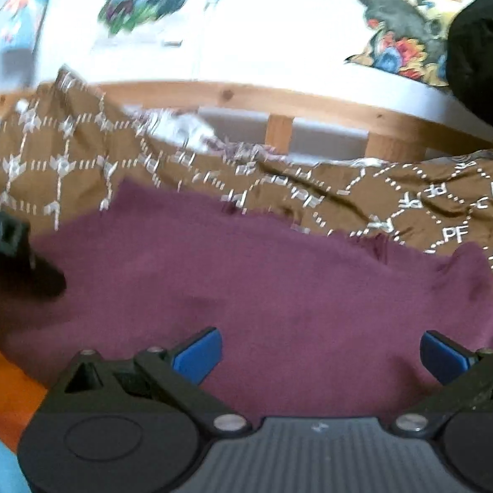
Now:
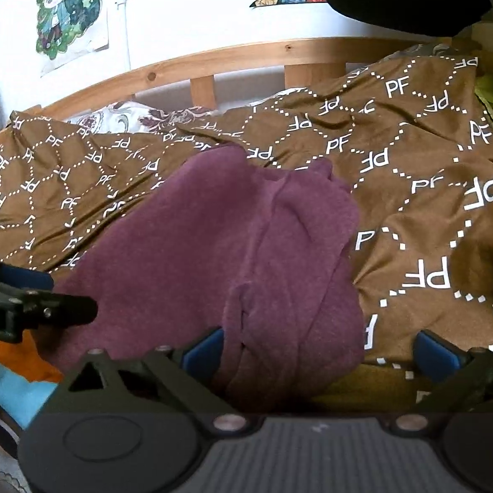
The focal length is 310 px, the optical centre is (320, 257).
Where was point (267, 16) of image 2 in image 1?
[360, 76]
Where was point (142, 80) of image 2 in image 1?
[215, 95]
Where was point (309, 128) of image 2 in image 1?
[421, 209]
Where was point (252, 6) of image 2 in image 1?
[347, 60]
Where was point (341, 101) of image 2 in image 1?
[449, 189]
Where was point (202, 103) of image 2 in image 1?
[275, 144]
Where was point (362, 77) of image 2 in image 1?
[470, 171]
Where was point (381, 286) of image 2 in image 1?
out of view
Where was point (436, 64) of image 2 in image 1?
out of view
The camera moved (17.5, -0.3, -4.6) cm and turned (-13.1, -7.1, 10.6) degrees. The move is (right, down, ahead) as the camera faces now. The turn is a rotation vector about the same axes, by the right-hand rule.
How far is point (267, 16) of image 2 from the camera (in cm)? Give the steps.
Same point in image 1: (360, 76)
Lens distortion: too large to triangulate
Estimated depth ≈ 51.0 cm
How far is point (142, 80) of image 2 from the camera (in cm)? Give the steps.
Same point in image 1: (215, 95)
Lens distortion: too large to triangulate
Estimated depth ≈ 50.2 cm
